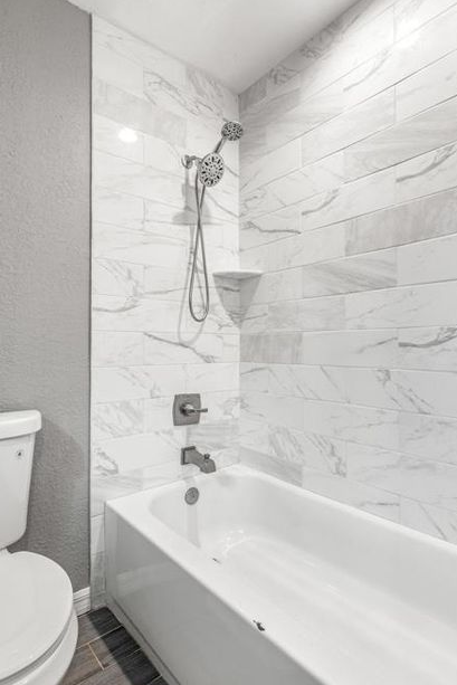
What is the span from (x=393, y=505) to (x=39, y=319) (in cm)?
153

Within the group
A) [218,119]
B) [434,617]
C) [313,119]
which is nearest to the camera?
[434,617]

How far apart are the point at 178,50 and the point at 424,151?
128 centimetres

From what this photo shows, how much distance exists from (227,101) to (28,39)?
977 mm

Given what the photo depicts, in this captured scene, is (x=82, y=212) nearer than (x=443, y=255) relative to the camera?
No

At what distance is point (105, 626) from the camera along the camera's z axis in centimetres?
149

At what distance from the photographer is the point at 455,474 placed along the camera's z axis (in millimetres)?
1232

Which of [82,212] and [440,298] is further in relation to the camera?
[82,212]

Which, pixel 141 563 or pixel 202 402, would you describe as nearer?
pixel 141 563

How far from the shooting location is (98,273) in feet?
5.42

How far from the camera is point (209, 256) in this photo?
202 centimetres

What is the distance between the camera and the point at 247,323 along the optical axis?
6.85 feet

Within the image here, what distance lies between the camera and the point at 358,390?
5.01 ft

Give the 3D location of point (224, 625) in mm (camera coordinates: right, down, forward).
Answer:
(-11, 741, 958)

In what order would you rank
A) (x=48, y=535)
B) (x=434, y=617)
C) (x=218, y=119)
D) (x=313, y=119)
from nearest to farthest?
(x=434, y=617) → (x=48, y=535) → (x=313, y=119) → (x=218, y=119)

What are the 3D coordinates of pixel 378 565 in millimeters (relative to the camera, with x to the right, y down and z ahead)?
(565, 844, 1372)

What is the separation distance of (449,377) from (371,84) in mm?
1177

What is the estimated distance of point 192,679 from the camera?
1.08m

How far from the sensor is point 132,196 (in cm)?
176

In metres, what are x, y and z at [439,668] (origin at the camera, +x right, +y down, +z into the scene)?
(0.64, 0.99, 1.08)

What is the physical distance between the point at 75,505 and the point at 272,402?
3.28 feet

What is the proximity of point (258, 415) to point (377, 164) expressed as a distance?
126cm

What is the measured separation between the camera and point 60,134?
159cm
